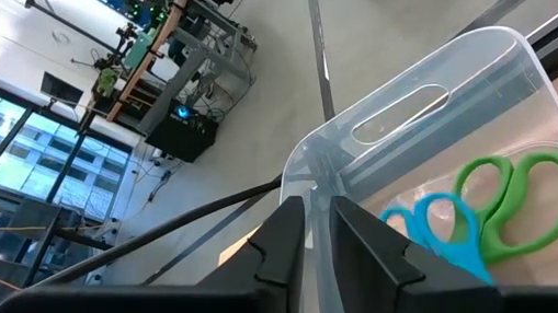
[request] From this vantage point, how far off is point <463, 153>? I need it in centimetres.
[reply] 21.9
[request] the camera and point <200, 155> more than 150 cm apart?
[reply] Yes
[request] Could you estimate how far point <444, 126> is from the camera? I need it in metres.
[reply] 0.220
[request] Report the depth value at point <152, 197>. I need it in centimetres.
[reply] 386.7
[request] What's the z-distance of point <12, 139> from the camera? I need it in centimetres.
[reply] 388.6
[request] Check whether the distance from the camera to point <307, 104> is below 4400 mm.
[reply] Yes
